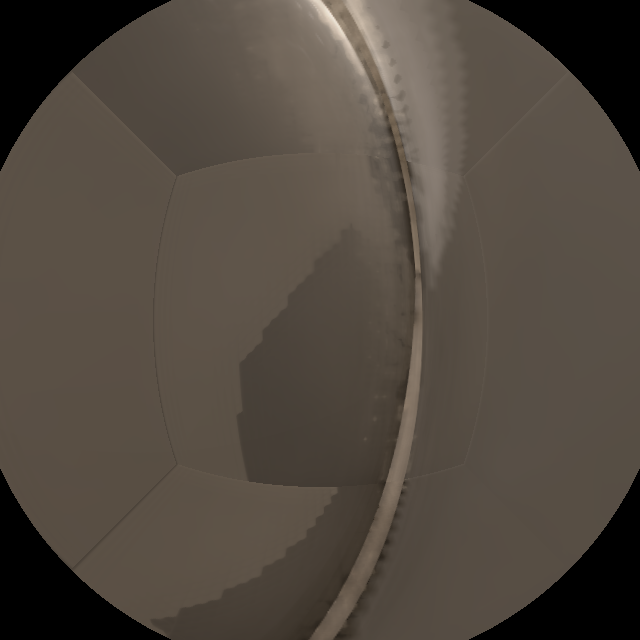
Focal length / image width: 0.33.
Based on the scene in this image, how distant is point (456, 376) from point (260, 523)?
14.3 cm

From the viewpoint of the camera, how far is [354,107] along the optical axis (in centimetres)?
20.2

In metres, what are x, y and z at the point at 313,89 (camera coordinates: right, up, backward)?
(-0.005, 0.180, -0.095)

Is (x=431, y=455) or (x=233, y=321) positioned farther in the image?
(x=431, y=455)

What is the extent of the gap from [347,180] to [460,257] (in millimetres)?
113

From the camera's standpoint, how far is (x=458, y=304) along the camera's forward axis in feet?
0.415

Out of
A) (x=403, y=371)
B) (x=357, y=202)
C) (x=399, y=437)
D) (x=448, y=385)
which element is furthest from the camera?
(x=399, y=437)

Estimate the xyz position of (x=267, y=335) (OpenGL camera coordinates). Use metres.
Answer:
(-0.019, -0.006, -0.076)

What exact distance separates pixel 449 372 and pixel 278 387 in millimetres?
143

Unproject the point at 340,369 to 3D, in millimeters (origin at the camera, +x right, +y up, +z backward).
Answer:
(14, -34, -142)

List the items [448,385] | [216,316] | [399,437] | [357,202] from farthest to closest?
1. [399,437]
2. [357,202]
3. [448,385]
4. [216,316]

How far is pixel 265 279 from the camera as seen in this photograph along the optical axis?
0.074m

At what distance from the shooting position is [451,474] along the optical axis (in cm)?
7.5

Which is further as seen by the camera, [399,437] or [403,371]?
[399,437]

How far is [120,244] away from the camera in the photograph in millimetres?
29

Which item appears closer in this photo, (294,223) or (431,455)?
(294,223)

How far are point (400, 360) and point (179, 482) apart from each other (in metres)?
0.614

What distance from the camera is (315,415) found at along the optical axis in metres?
0.110

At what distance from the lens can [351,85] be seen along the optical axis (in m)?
0.205

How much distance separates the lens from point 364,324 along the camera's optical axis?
195 mm

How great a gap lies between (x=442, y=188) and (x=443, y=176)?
19mm

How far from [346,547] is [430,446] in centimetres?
29.1

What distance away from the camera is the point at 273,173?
0.237 feet
